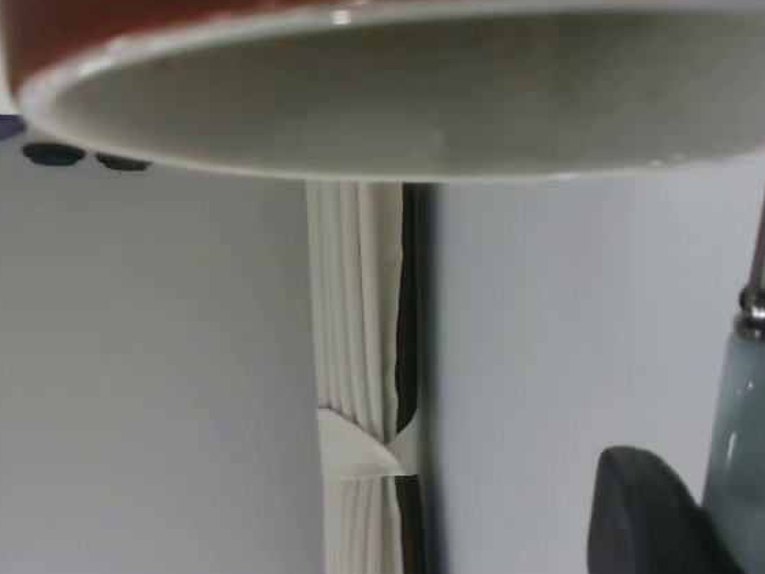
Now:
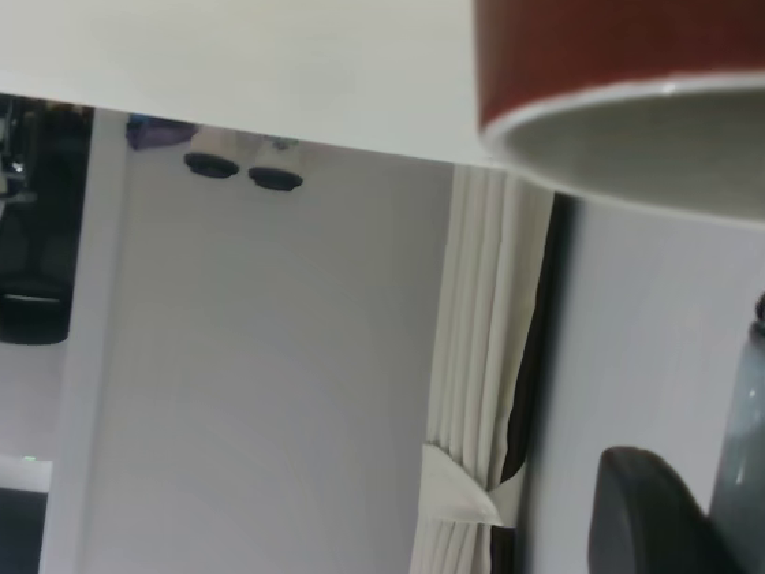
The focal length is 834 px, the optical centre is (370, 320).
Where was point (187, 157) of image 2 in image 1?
[26, 149]
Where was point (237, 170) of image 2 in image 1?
[82, 155]
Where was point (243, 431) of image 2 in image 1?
[133, 425]
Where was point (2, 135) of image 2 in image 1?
out of view
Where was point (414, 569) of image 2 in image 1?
[326, 531]
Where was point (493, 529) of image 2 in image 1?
[397, 479]
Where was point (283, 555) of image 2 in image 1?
[194, 542]
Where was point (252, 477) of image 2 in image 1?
[149, 470]
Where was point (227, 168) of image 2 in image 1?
[71, 155]
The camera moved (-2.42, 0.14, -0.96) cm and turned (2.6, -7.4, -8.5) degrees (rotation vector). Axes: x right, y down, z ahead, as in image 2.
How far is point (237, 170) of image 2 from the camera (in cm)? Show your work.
In image 1: (82, 155)
Lens distortion: small
Corrected for the turn = (82, 155) rotated by (-2.6, 7.4, 8.5) degrees = (223, 168)
Disparity in x = 223 - 237 = -14 px
Pixels from centre = 223 - 370 = -147 px
Depth = (focal length * move right - pixels from centre * move ahead) / disparity = (834 * (-2.42) - (-147) * (-0.96)) / (-14) = (-2018.28 - 141.12) / (-14) = -2159.4 / (-14) = 154.2 cm
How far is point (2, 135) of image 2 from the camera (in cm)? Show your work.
In image 1: out of view, so can't triangulate
Depth by eye ≈ 312.6 cm
